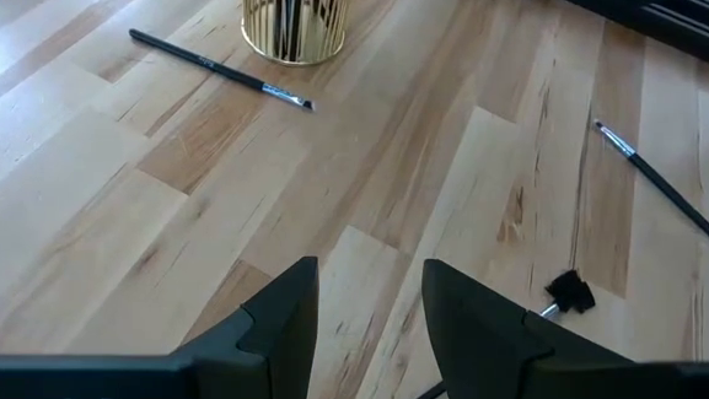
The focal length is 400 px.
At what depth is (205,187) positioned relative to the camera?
9.20 inches

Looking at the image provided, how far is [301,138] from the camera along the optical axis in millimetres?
265

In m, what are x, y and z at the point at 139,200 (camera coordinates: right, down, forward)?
(-0.122, 0.001, 0.221)

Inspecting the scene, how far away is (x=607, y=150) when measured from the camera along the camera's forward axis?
318 millimetres

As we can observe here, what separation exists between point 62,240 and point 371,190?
175mm

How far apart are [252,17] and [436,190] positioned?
0.178 m

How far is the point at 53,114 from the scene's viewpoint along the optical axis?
0.778 ft

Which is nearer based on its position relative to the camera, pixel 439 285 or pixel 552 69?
pixel 439 285

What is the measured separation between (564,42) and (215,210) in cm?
35.2

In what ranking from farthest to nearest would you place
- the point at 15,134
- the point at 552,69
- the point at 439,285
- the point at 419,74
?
the point at 552,69 > the point at 419,74 > the point at 15,134 > the point at 439,285

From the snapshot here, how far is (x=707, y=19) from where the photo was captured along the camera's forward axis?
0.408 metres

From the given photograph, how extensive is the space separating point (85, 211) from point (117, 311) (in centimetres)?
6.1

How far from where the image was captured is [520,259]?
25.2 centimetres

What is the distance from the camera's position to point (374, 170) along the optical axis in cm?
26.4

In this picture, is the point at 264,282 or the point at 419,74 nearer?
the point at 264,282

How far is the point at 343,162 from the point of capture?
0.262m

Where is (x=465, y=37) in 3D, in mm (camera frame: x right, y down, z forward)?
(97, -142, 354)

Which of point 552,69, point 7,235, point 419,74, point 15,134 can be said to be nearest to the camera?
point 7,235

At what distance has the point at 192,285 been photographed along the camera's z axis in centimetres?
20.4

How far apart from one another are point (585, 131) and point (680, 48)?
0.193 metres

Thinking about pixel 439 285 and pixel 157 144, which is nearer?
pixel 439 285

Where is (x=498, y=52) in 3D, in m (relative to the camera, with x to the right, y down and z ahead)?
(0.125, -0.128, 0.353)

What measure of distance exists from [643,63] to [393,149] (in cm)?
28.9
